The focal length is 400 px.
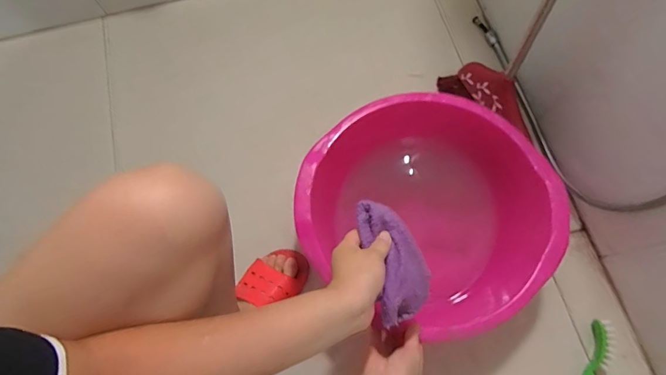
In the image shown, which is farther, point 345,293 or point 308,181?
point 308,181

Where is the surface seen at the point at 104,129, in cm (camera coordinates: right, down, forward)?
(-66.1, -16.7, 116.0)

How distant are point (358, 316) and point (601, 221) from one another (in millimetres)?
593

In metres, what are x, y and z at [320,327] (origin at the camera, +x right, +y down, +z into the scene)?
(-0.012, 0.135, 0.384)

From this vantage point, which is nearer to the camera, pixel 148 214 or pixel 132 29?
pixel 148 214

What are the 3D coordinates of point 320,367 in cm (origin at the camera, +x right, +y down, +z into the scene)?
(-2.4, 35.3, 78.7)

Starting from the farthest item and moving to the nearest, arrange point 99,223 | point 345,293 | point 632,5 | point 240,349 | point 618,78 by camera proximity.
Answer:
1. point 618,78
2. point 632,5
3. point 345,293
4. point 240,349
5. point 99,223

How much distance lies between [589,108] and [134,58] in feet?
3.637

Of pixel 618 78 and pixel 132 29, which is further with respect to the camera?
pixel 132 29

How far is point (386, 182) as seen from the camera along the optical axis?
2.743 feet

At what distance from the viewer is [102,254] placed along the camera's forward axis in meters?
0.328

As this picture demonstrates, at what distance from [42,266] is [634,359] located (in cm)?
92.7

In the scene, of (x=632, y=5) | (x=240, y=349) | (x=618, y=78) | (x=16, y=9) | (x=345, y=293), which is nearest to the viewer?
(x=240, y=349)

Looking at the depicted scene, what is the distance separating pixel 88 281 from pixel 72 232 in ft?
0.139

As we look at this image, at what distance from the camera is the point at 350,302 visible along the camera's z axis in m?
0.395

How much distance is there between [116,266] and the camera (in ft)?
1.079

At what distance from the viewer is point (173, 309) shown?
0.363 meters

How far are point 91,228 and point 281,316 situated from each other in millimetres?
181

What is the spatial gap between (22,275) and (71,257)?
0.044 m

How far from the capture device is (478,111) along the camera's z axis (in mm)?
693

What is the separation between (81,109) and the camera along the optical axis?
1127 millimetres

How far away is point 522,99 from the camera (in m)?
0.807

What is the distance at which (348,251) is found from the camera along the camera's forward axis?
45.1 centimetres
